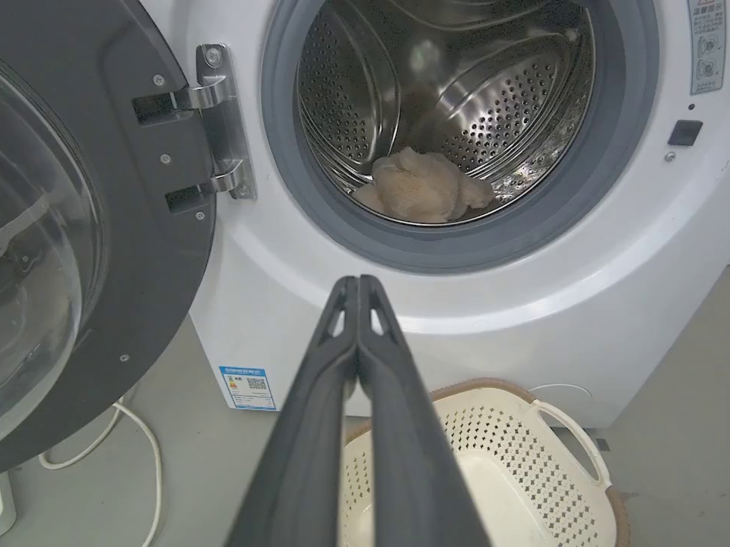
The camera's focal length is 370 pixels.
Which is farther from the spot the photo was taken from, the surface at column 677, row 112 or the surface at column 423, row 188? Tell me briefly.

the surface at column 423, row 188

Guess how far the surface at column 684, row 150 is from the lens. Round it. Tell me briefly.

Somewhere near 32 cm.

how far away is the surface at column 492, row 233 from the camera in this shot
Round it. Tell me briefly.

The camera is 42 cm from the surface at column 492, row 233.

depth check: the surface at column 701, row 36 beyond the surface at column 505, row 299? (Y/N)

N

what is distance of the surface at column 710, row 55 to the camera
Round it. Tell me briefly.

27 cm.

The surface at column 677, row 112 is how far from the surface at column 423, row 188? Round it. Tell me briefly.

Close to 31 cm.

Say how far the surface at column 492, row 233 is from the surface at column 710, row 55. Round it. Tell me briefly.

It comes to 24 cm.

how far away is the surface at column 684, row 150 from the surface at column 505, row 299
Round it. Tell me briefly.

It comes to 23 cm.

